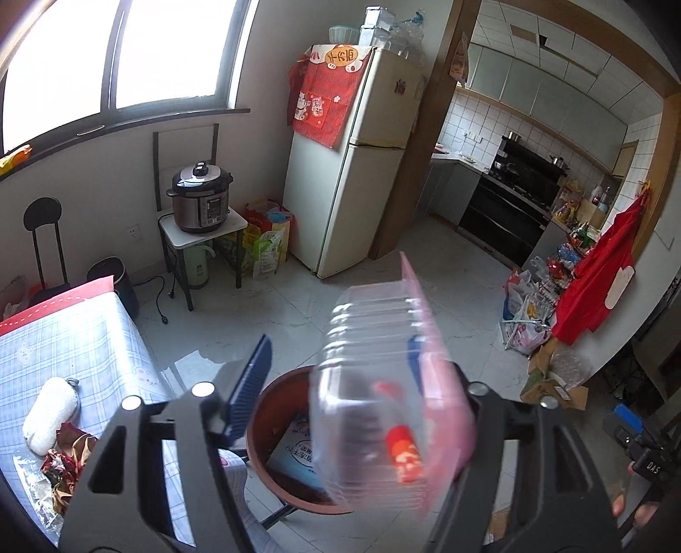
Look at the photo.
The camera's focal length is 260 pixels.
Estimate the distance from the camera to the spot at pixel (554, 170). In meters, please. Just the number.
2.06
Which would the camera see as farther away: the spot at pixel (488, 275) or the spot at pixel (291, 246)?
spot at pixel (488, 275)
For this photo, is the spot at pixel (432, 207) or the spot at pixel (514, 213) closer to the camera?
spot at pixel (514, 213)
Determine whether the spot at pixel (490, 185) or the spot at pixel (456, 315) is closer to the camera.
spot at pixel (456, 315)
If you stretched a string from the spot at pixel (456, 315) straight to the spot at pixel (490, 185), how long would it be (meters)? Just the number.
1.62
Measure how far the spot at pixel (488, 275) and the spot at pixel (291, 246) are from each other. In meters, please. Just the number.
1.89
